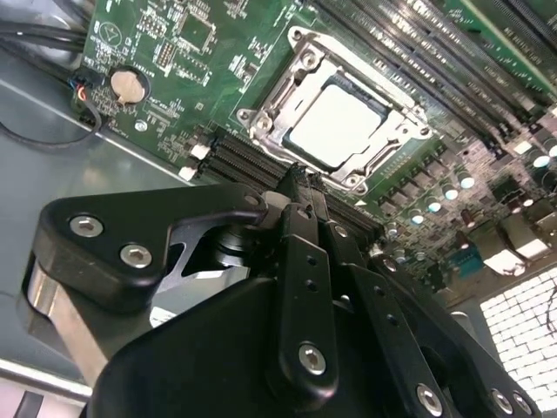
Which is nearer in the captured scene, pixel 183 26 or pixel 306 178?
pixel 306 178

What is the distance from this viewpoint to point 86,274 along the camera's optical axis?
0.066 m

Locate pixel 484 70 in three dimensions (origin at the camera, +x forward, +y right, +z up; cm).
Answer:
(17.7, 10.8, 7.1)

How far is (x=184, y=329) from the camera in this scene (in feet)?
0.211

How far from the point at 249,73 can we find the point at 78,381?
6.57 inches

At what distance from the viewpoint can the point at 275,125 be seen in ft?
0.679

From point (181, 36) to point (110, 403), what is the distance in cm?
18.4

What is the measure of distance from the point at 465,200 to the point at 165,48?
21.4cm

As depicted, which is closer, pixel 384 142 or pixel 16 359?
pixel 16 359

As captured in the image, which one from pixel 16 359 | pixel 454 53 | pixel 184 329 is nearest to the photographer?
pixel 184 329

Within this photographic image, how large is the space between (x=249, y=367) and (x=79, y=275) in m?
0.037

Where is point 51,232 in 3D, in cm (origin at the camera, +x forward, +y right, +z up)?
(6.6, -4.4, -0.5)

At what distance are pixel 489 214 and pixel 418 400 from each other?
22.0 centimetres

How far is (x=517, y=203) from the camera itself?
0.222 m

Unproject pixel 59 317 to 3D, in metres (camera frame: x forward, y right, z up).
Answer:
(0.071, -0.045, -0.023)

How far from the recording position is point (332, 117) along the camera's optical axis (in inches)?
7.80

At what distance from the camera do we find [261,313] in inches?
3.00

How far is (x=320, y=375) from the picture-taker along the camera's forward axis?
2.38 inches

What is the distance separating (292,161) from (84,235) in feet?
0.548

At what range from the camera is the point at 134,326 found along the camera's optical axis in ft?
0.225

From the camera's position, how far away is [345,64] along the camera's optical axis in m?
0.183

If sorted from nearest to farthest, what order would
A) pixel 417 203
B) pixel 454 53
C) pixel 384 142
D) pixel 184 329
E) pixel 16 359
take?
pixel 184 329 → pixel 16 359 → pixel 454 53 → pixel 384 142 → pixel 417 203

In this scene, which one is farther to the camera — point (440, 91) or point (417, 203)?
point (417, 203)
